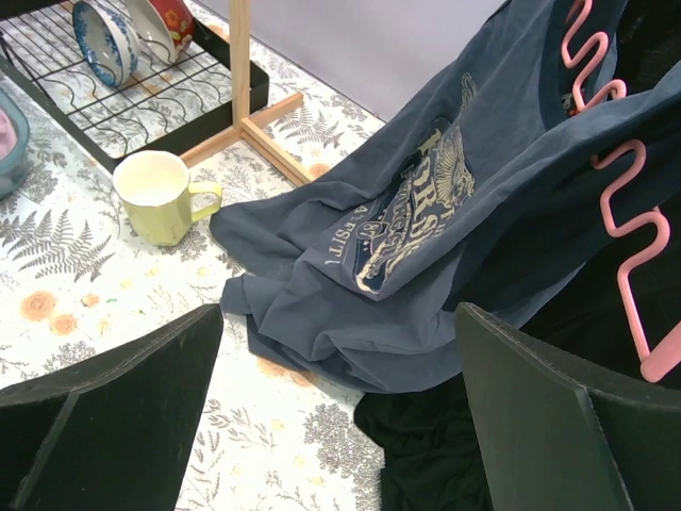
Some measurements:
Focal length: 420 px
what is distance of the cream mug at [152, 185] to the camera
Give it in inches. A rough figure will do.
19 in.

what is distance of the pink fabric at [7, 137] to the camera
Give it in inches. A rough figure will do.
21 in.

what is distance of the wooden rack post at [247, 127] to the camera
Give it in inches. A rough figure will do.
26 in.

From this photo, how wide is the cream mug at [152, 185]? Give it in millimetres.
89 mm.

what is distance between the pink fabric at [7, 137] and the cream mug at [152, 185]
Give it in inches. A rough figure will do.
9 in.

